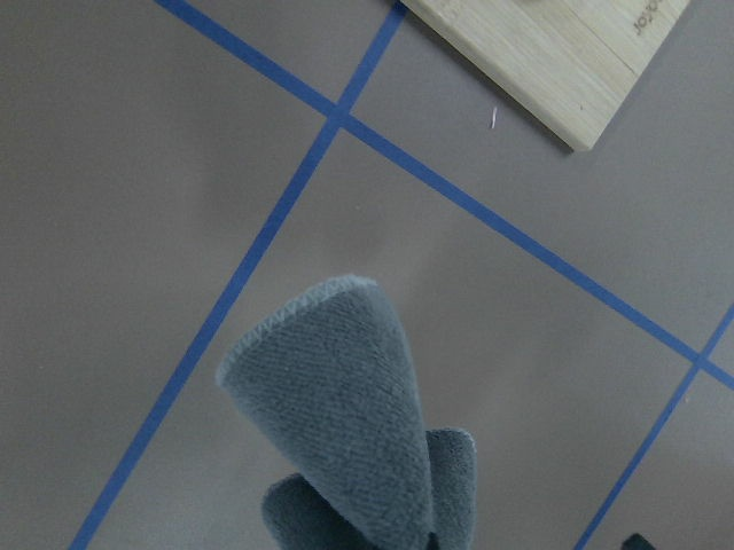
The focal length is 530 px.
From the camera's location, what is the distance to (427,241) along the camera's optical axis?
381 mm

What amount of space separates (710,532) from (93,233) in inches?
24.44

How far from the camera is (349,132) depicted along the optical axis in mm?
350

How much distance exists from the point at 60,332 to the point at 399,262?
8.77 inches

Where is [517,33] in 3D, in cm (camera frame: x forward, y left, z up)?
(35.1, -9.9, 16.1)

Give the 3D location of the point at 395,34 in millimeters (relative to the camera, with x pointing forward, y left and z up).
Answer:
(344, -18, 157)

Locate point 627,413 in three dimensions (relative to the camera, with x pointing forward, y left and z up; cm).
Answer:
(46.8, -22.8, -11.9)

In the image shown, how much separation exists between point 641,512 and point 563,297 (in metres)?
0.24

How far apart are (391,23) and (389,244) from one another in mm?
144

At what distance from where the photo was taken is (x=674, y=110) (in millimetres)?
414

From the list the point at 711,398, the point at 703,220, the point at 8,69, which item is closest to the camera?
the point at 8,69

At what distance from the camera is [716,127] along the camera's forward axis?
428mm

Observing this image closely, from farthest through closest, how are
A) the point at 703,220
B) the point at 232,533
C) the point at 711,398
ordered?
the point at 711,398 > the point at 703,220 > the point at 232,533

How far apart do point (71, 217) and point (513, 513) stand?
40.8cm

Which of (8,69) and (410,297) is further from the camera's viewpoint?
(410,297)

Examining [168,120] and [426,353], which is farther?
[426,353]

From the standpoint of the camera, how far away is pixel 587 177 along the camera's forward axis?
1.330 ft

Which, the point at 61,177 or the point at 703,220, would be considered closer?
the point at 61,177

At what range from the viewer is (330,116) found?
344 millimetres

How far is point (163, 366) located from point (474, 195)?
243mm

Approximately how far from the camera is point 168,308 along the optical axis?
1.123ft

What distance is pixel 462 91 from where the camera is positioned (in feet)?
1.20

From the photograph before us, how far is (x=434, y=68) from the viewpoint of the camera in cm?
35.6
